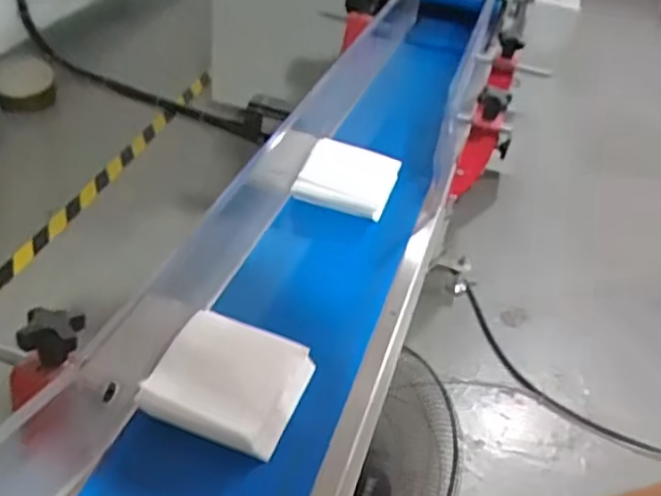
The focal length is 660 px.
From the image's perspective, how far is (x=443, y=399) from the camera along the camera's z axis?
46.06 inches

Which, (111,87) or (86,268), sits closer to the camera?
(86,268)

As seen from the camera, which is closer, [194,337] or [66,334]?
[66,334]

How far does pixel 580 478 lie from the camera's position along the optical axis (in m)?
1.480

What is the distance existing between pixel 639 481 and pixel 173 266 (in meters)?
1.138

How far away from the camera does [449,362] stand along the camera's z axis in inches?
76.94

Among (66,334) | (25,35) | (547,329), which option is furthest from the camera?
(25,35)

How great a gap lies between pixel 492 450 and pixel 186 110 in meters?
1.632

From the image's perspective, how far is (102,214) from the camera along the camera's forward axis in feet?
6.720

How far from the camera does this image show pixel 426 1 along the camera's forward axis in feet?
4.109

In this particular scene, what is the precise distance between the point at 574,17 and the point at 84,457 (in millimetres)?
1586

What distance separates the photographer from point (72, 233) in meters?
1.959

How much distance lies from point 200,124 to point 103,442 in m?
1.965

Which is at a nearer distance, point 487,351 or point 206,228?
point 206,228

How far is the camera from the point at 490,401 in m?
1.629

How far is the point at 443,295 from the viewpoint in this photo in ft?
6.329

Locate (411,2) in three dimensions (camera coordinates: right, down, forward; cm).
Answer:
(15.9, -48.2, 129.3)

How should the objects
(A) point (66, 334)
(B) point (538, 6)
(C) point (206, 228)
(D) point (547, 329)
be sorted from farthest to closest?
1. (D) point (547, 329)
2. (B) point (538, 6)
3. (C) point (206, 228)
4. (A) point (66, 334)

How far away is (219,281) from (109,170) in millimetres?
1136

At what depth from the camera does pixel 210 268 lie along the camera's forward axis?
1.225m

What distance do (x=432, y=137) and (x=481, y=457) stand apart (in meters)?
0.850

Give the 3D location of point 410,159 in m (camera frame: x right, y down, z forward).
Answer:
(0.128, -0.142, 1.052)

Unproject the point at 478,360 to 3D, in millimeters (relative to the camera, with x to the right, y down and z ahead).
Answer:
(445, 339, 1976)
